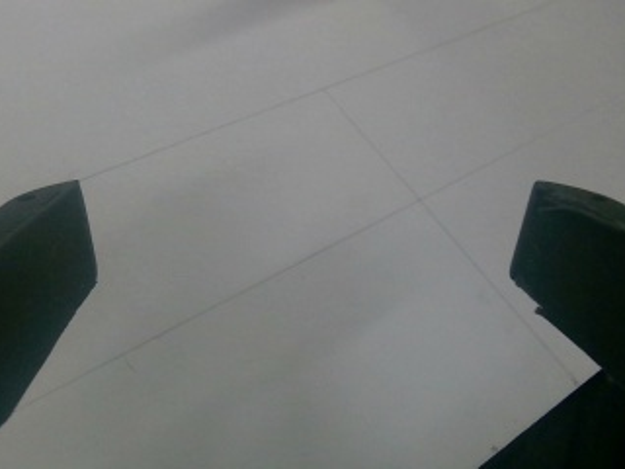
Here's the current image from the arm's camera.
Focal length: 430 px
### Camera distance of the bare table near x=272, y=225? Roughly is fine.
Estimated at 0.21m.

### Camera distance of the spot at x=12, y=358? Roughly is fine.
Estimated at 0.06m.

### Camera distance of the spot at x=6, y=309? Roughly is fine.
Estimated at 0.06m.

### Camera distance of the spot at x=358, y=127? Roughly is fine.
Estimated at 0.25m.

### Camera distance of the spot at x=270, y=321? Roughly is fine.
Estimated at 0.19m.

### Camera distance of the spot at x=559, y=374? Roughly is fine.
Estimated at 0.19m.

